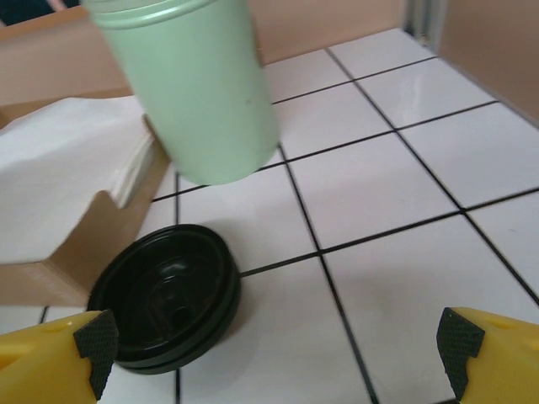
**How far left or right should I steer the arm to line up with the wooden napkin holder at pixel (x=101, y=239)? I need it in m.**
Left 0.116 m

**How far away along the pointing direction is the loose black lid at pixel (x=166, y=295) from the gripper fingertips? I need it in m.**
0.088 m

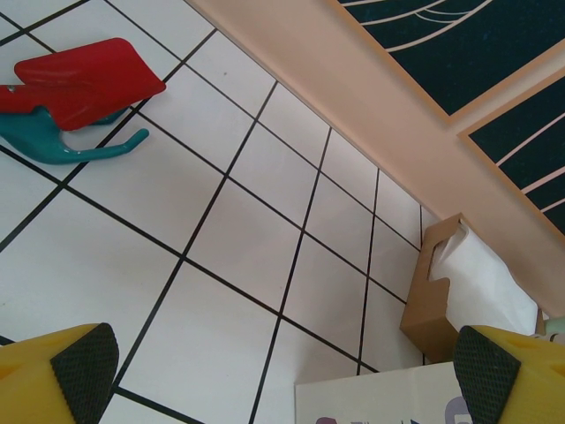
**How far left or right should I steer the arm to line up with the red scoop at pixel (x=84, y=84)? I need it in m.**
Left 0.153 m

**How far away along the pointing direction is the red scoop at pixel (x=84, y=84) from the gripper fingertips? I need it in m.**
0.212 m

